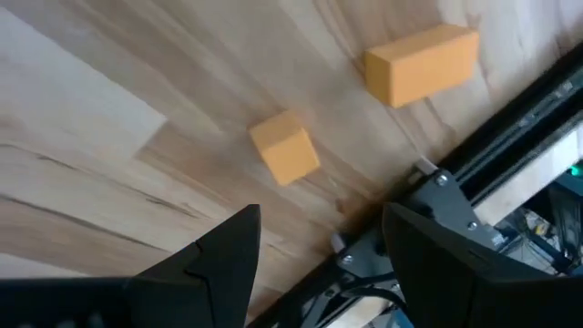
offset fingertips→the orange cube seen at <284, 148>, gripper frame, all three axes
[centimeters] Just the number. Positive means right and up and forward. -1.8, +0.4, +6.8
What's the range from the camera to the longer orange block seen at <422, 64>? [centimeters] Just the number. 17.2
tcp to the black frame rail seen at <506, 133> along the approach axis, how far
[centimeters] Just the number. 15.4
How much lateral travel brings the tool tip in line with the longer orange block seen at <422, 64>? [centimeters] Just the number. Positive means right. +6.2
In this wrist-cam shot, is the black frame rail seen at <506, 133> on the left or the right side of the fingers? right
